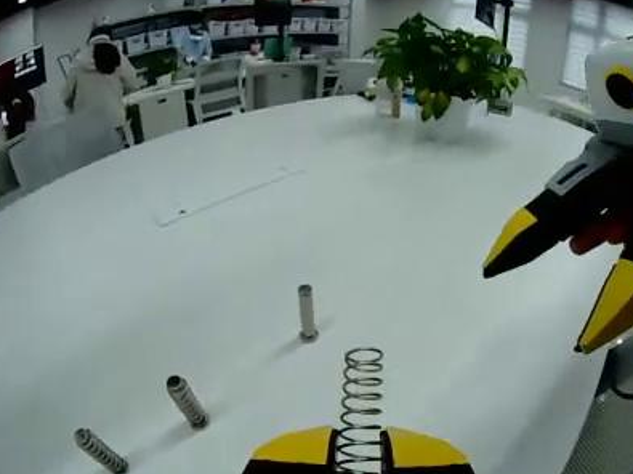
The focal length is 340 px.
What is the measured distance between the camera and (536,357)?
254 millimetres

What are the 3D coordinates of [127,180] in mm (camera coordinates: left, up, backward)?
(439, 140, -690)

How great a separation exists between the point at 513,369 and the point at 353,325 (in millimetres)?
157

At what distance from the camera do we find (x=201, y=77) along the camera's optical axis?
260.4 centimetres

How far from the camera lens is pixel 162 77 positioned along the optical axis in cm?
293.2

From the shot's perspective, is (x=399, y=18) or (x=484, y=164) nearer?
(x=484, y=164)

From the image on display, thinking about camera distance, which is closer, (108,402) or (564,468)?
(564,468)

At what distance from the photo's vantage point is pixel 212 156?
0.755 meters

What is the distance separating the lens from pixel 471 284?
1.143 feet

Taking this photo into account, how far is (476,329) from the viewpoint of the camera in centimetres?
29.2

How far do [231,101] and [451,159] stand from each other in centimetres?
265.6

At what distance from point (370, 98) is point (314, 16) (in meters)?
5.414

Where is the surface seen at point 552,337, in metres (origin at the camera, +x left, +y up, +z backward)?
(-0.238, -0.098, -0.272)

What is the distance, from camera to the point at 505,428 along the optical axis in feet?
0.662

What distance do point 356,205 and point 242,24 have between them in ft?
18.565

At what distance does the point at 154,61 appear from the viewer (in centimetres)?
298.5

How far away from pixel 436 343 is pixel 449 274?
10.7 cm

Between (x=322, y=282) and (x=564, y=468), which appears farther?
(x=322, y=282)

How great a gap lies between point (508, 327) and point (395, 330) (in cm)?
11.9

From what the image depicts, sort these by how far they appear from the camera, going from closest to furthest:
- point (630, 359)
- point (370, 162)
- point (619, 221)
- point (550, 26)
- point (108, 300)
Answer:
point (619, 221), point (630, 359), point (108, 300), point (370, 162), point (550, 26)

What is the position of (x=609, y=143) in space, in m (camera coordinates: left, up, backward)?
(-0.184, 0.069, -0.151)

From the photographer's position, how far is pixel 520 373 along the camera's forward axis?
0.795ft

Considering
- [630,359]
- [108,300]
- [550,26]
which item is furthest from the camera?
[550,26]
